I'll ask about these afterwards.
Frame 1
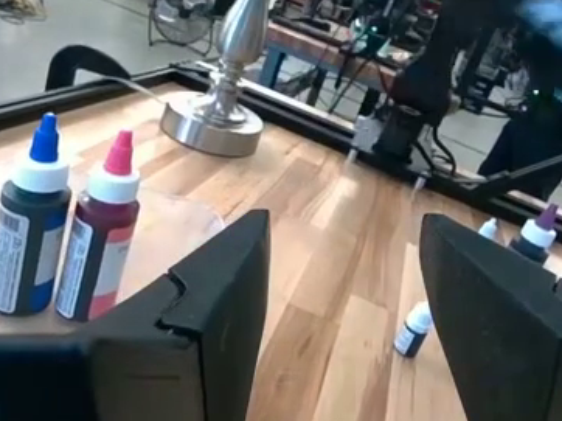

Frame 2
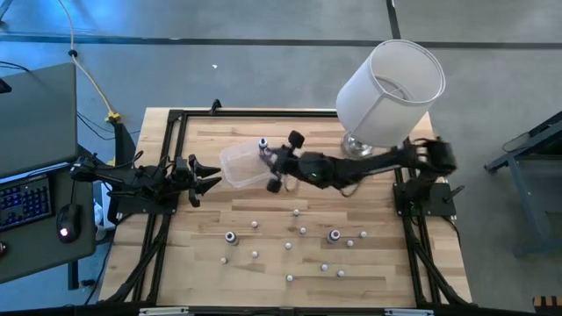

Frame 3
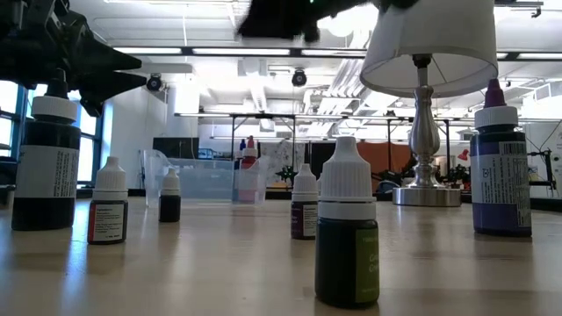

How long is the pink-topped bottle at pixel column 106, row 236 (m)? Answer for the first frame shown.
Approximately 0.116 meters
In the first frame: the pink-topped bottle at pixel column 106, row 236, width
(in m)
Approximately 0.033 meters
